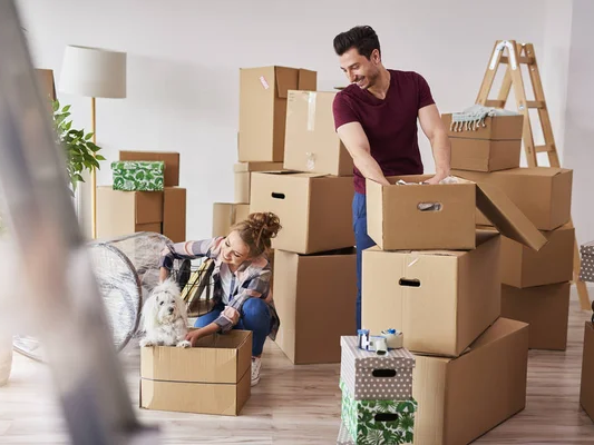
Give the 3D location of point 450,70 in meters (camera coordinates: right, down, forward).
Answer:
(0.98, -0.97, 5.10)

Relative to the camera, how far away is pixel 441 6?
5.05m

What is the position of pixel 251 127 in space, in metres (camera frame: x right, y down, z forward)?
(-0.25, -0.52, 4.38)

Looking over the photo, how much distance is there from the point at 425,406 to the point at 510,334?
48 centimetres

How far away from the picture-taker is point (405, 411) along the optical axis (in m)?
2.28

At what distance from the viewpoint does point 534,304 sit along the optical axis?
3557mm

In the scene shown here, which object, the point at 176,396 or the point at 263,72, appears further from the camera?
the point at 263,72

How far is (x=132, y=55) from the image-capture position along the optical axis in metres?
4.93

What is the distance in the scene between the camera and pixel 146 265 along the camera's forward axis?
10.5ft

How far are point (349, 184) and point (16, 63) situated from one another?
307 centimetres

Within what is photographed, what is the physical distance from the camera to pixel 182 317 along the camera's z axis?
108 inches

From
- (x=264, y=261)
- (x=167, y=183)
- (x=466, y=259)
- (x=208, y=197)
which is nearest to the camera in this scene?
(x=466, y=259)

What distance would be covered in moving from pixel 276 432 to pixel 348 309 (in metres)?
0.87

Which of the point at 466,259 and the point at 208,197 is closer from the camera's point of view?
the point at 466,259

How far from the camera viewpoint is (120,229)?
13.5 ft

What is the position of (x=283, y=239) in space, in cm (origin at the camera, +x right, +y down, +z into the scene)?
(-6, 7, 336)

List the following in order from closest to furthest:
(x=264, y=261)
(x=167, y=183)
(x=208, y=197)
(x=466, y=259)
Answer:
(x=466, y=259), (x=264, y=261), (x=167, y=183), (x=208, y=197)

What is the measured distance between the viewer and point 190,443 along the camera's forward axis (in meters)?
2.53

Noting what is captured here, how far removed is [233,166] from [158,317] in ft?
7.23

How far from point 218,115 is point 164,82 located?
0.39 metres

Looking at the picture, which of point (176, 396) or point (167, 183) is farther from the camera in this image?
point (167, 183)

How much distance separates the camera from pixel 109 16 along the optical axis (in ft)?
16.1

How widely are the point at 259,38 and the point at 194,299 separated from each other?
7.61ft
